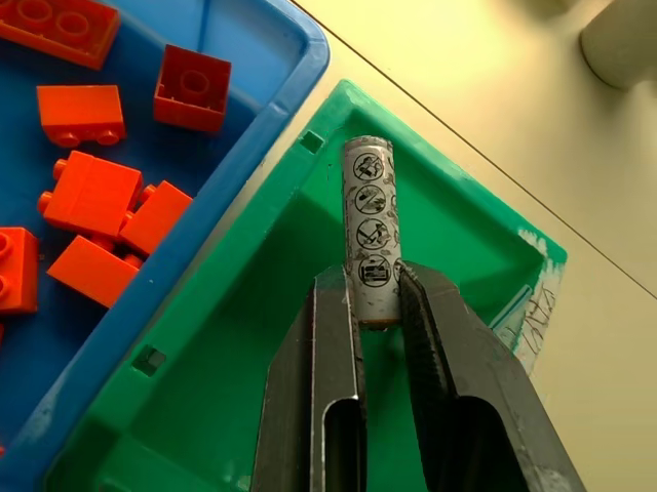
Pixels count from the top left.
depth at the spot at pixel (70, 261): 5.9 in
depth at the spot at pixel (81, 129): 6.7 in
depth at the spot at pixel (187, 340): 4.4 in
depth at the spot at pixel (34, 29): 6.8 in
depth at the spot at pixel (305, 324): 2.8 in
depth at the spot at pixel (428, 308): 2.9 in
